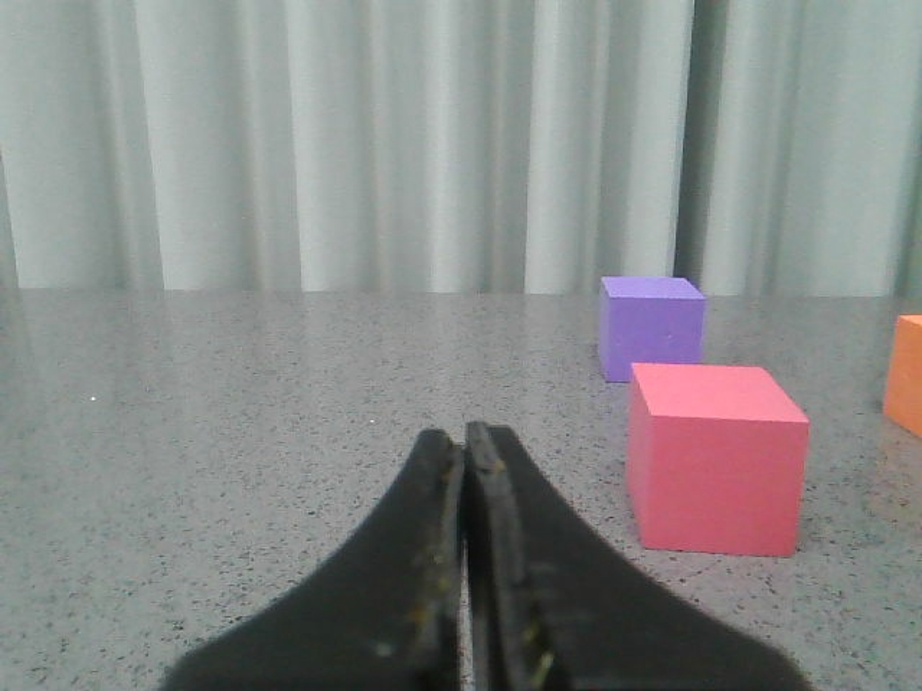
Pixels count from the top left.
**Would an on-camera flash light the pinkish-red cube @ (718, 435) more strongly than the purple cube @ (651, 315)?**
Yes.

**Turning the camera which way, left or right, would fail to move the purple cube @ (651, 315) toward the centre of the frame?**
Left.

